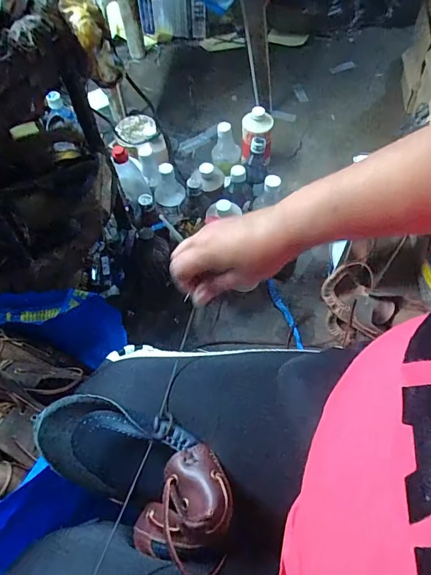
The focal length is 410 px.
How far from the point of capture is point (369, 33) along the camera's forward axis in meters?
1.375

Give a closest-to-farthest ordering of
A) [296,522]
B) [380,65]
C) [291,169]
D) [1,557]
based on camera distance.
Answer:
[296,522], [1,557], [291,169], [380,65]

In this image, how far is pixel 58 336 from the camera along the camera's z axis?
666 millimetres

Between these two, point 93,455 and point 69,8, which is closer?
point 93,455

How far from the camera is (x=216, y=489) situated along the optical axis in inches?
11.61

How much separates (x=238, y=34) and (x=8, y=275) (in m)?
1.233

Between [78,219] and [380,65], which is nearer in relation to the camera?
[78,219]

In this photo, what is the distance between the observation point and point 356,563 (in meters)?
0.198

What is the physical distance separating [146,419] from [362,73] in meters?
1.340

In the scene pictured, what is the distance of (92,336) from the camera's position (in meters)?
0.648

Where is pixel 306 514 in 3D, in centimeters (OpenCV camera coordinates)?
(6.1, 15.1, 27.6)

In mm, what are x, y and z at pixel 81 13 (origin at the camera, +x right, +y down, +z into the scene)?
(-151, -309, 465)

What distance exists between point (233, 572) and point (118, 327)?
37.8cm

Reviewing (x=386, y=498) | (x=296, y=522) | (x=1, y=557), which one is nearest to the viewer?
(x=386, y=498)

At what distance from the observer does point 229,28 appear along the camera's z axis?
4.536ft

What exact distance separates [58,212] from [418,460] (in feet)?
1.860

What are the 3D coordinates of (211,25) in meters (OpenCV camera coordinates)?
(-0.012, -0.856, 1.347)

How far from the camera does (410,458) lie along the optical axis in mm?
177

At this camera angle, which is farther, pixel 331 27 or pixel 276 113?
pixel 331 27

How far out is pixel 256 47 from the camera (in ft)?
3.362

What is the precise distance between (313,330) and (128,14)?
105.7cm

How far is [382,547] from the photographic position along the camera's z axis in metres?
0.182

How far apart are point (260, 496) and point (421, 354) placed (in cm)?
19.1
